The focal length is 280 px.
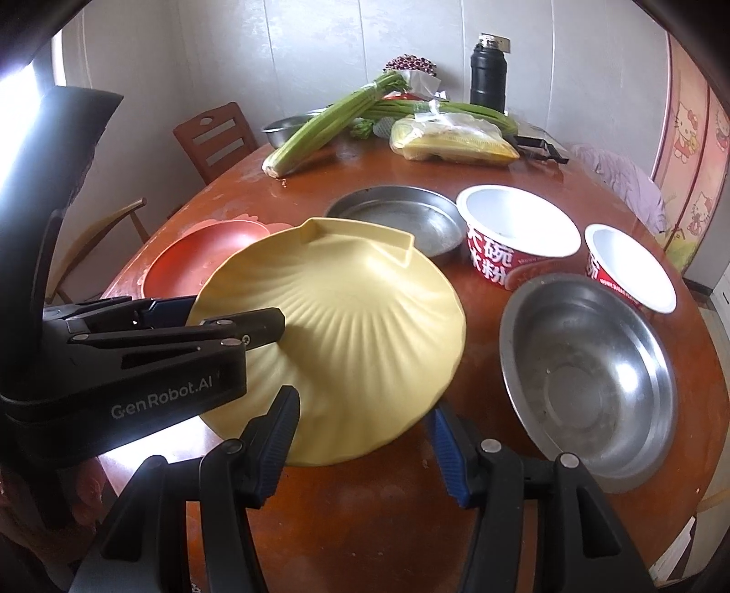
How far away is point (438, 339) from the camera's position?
125mm

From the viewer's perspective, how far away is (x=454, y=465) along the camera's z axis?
7.4cm

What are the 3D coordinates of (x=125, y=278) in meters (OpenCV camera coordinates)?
(-0.333, -0.057, 0.286)

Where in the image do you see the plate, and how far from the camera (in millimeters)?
(333, 329), 150 millimeters

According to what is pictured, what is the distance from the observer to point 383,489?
0.128m

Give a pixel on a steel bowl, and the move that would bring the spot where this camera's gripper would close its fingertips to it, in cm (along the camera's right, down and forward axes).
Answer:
(589, 365), offset (16.2, -0.3, 2.1)

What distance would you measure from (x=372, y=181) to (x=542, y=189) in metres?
0.269

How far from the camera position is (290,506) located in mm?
125

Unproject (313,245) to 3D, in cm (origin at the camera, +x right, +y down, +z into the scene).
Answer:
(-3.2, -4.8, 17.7)

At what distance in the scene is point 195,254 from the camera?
26.8cm

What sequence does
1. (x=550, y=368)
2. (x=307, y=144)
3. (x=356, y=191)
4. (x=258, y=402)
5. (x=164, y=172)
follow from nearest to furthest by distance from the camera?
(x=258, y=402) → (x=550, y=368) → (x=356, y=191) → (x=307, y=144) → (x=164, y=172)

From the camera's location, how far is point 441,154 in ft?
1.248

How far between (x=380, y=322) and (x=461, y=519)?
0.385 feet

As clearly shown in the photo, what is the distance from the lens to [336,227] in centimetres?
17.3

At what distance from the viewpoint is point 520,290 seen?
0.491ft

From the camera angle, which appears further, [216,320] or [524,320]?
[524,320]

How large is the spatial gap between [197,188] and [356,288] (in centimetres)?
141.3

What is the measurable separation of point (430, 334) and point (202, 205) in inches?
17.28
